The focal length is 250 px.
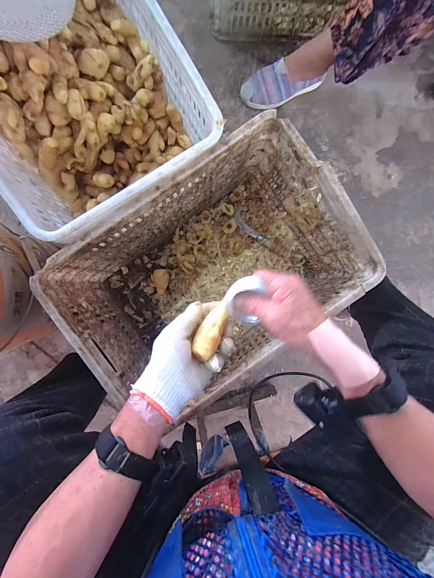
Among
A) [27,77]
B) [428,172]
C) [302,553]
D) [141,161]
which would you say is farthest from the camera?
[428,172]

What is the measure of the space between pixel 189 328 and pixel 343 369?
177 mm

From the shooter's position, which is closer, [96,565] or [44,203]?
[96,565]

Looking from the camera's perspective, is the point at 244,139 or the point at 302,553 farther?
the point at 244,139

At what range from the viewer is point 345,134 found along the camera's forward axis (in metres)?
0.711

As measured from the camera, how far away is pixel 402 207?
0.739m

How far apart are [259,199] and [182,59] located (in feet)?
1.132

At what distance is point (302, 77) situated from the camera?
0.634 m

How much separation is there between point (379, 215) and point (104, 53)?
2.519 feet

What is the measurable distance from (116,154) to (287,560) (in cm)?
69.3

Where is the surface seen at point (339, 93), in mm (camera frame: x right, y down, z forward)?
(347, -553, 708)

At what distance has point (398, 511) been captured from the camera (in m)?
0.291

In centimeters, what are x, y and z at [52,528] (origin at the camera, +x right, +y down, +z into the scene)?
(-14.8, 21.4, 22.4)

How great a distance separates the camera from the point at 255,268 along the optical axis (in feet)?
2.148

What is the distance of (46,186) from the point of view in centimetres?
55.2

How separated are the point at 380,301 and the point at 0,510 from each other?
0.622 metres

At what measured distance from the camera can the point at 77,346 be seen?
413 mm

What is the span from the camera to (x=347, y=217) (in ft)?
1.440

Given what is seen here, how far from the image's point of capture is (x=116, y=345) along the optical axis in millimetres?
508

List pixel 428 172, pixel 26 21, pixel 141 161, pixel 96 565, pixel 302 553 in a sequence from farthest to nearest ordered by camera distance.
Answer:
pixel 428 172, pixel 141 161, pixel 26 21, pixel 96 565, pixel 302 553

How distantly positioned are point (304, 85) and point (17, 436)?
0.911m

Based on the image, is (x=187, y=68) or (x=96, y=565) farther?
(x=187, y=68)

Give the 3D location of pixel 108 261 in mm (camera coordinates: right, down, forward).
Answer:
(-242, -62, 557)
